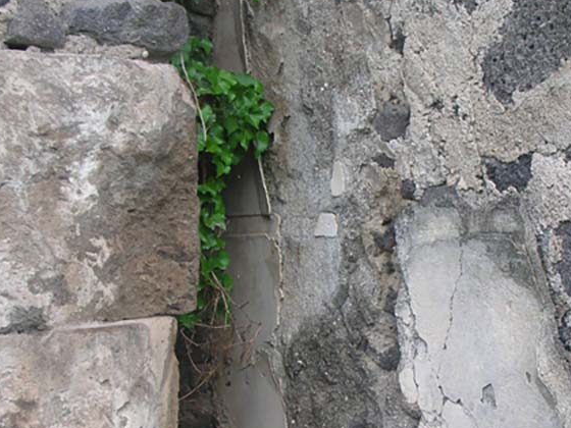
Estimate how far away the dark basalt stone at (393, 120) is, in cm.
229.5
